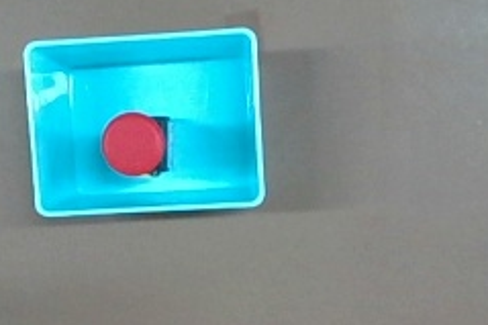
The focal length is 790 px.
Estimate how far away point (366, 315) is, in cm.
56.4
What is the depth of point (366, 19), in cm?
54.1
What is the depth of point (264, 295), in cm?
56.7
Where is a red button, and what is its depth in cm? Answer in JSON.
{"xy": [133, 146], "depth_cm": 48.1}
